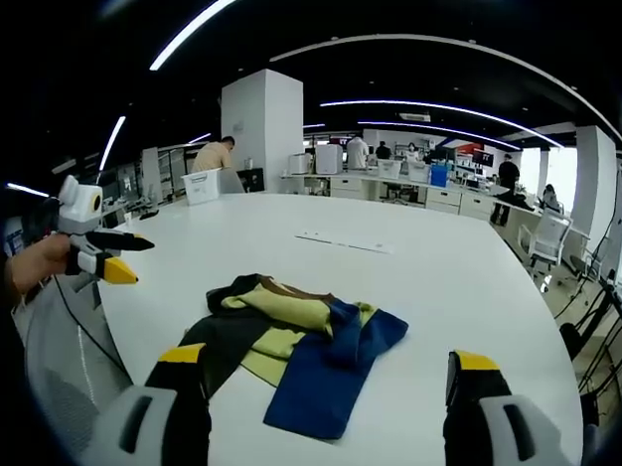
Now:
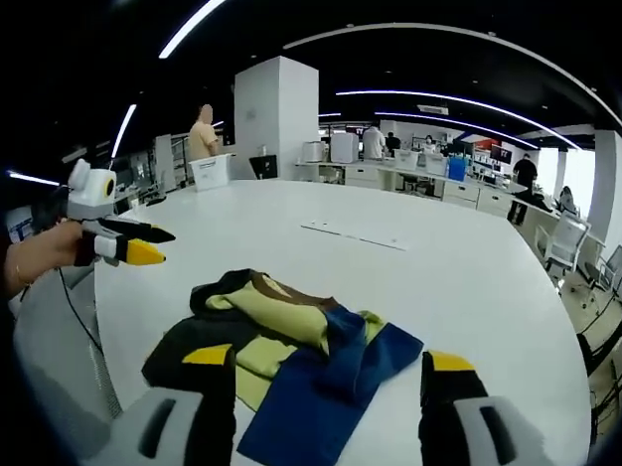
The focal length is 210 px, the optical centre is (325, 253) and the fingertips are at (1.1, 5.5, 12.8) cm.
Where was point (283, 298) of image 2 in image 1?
[291, 295]
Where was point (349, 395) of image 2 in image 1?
[352, 364]
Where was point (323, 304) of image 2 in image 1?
[323, 298]
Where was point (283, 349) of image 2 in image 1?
[294, 336]
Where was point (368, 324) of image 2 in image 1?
[361, 311]
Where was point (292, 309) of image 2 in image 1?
[300, 303]
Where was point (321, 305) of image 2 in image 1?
[322, 299]
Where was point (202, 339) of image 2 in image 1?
[220, 334]
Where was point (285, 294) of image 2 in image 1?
[291, 292]
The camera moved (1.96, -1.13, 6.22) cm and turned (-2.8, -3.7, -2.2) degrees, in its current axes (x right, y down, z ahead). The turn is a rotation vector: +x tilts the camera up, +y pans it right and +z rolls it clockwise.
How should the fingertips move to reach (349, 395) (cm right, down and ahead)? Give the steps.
Match in image 1: (352, 364)
Lens distortion: too large to triangulate
Depth ≈ 17.3 cm
Right of the camera ≈ 2.4 cm
Down from the camera ≈ 14.2 cm
Offset = (right, down, depth) - fingertips = (2.4, 14.2, 17.3) - (1.1, 5.5, 12.8) = (1.3, 8.7, 4.5) cm
Between the fingers? no
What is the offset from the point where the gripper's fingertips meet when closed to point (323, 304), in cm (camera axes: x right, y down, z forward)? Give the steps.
Match in image 1: (323, 298)
Lens distortion: small
Corrected for the turn = (323, 298) rotated by (2.8, 3.7, 2.2) degrees = (335, 288)
Shift in y = 288 - 304 = -16 px
Pixels from centre = 288 - 253 = 35 px
Depth = (focal length · move down - pixels from centre · move ahead) / shift = (210 · (-1.13) - 35 · 6.22) / (-16) = (-237.3 - 217.7) / (-16) = -455 / (-16) = 28.4 cm
Right of the camera ≈ -0.2 cm
Down from the camera ≈ 7.1 cm
Offset = (right, down, depth) - fingertips = (-0.2, 7.1, 28.4) - (1.1, 5.5, 12.8) = (-1.3, 1.6, 15.6) cm
Between the fingers? no
